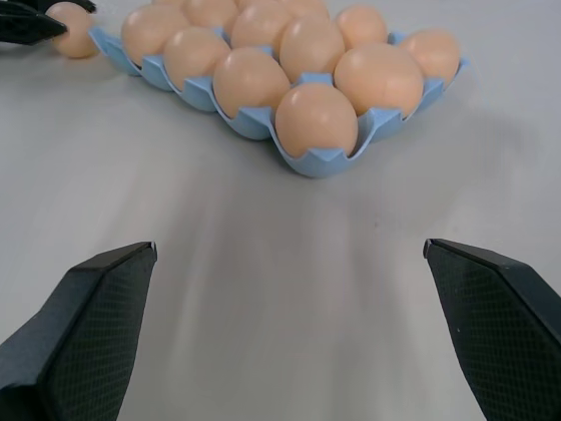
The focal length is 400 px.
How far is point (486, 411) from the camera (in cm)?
7.6
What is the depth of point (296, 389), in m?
0.135
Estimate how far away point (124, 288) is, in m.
0.081
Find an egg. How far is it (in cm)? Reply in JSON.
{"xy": [375, 74], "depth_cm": 20.9}
